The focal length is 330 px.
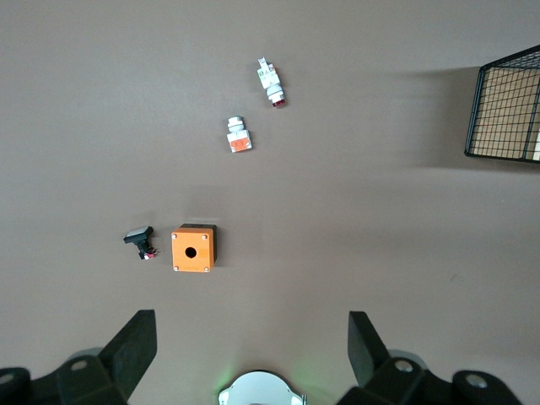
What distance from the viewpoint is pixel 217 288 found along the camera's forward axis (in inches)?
27.14

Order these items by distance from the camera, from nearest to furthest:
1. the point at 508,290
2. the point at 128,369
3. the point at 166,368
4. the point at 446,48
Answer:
1. the point at 128,369
2. the point at 446,48
3. the point at 508,290
4. the point at 166,368

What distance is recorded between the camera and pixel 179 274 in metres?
0.69

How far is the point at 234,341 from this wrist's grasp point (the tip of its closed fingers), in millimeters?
602

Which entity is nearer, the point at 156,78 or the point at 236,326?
the point at 156,78

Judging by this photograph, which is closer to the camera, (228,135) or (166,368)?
(228,135)

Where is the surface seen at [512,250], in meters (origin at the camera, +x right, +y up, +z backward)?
(0.471, -0.087, -0.636)

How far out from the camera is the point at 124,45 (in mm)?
597

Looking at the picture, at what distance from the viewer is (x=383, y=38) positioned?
571mm

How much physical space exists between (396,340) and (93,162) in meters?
0.73

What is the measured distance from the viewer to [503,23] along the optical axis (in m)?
0.56

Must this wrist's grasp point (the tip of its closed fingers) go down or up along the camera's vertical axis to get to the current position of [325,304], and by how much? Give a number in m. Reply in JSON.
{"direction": "down", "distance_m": 0.143}

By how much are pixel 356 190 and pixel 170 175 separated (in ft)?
1.19

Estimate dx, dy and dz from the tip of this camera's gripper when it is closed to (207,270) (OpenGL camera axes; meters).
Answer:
(-0.114, -0.059, -0.454)

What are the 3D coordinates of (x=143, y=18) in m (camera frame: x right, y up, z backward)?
(-0.234, 0.340, -0.585)

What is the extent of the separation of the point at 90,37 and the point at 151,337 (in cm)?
64.7

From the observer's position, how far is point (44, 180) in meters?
0.66

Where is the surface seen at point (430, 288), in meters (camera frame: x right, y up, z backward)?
(0.322, -0.167, -0.663)

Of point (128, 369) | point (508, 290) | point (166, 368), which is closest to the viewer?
point (128, 369)

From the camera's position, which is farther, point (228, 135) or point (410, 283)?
point (410, 283)

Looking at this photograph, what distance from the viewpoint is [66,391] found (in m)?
0.09

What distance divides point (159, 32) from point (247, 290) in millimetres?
525

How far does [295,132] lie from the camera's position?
2.011 feet

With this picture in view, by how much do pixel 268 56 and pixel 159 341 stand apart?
638 mm

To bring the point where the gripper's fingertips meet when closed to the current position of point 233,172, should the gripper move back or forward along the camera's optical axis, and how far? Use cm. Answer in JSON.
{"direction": "forward", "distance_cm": 47.1}

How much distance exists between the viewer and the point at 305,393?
28.83 inches

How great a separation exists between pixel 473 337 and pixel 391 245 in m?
0.27
